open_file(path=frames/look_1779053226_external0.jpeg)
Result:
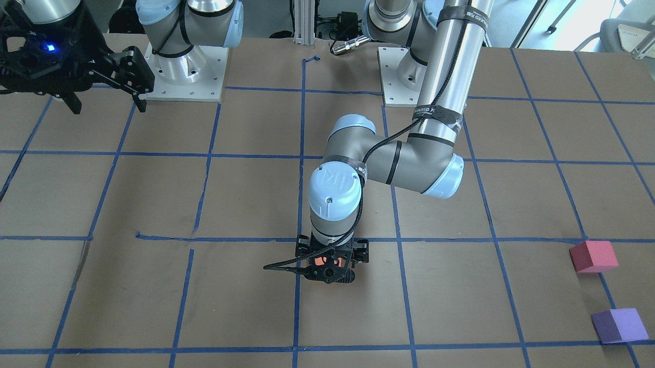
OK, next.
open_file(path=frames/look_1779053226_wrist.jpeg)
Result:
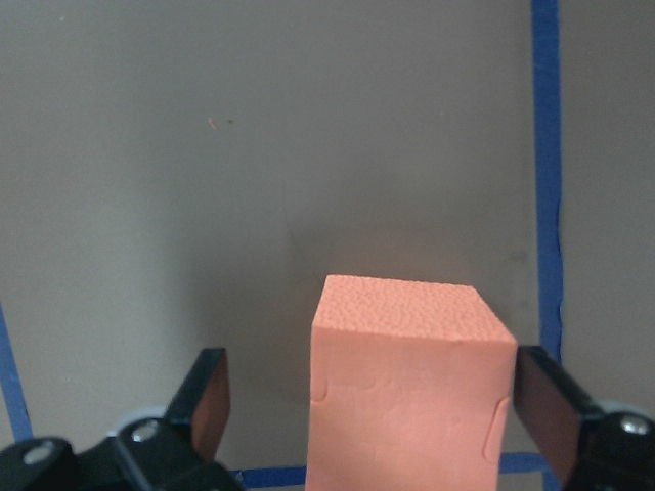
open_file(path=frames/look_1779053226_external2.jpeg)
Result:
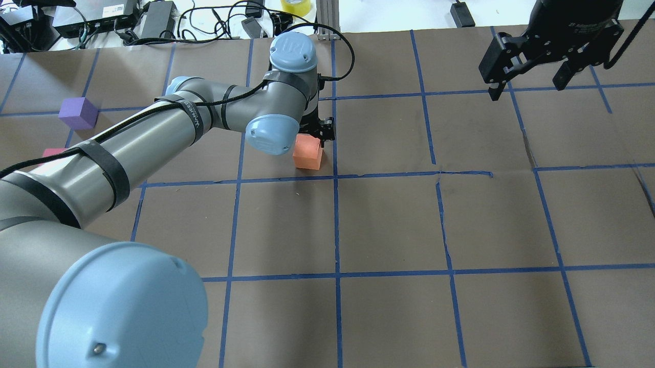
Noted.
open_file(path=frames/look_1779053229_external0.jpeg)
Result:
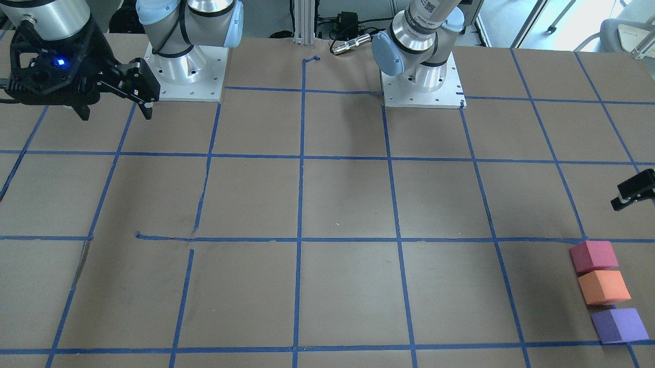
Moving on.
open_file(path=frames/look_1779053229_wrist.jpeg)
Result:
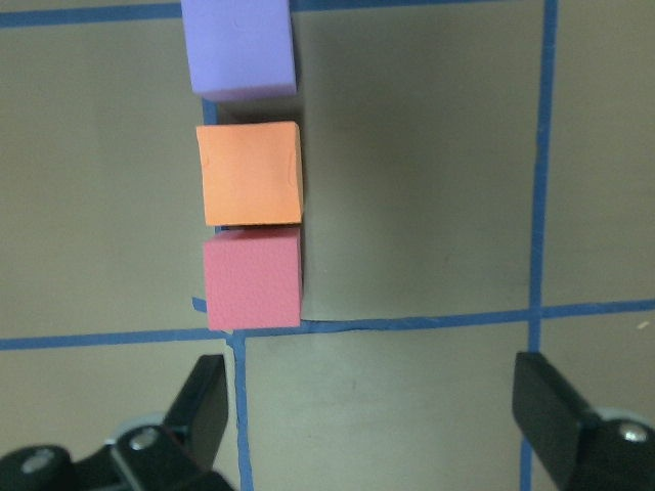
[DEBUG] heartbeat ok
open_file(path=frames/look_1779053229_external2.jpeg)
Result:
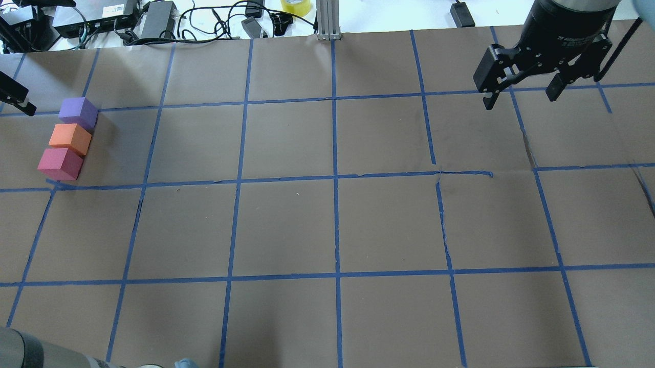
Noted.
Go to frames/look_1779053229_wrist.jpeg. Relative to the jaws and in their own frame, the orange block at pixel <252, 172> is 67 mm to the left, 53 mm up and 151 mm forward.
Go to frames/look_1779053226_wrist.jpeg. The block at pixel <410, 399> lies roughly 22 mm from the fingertips.
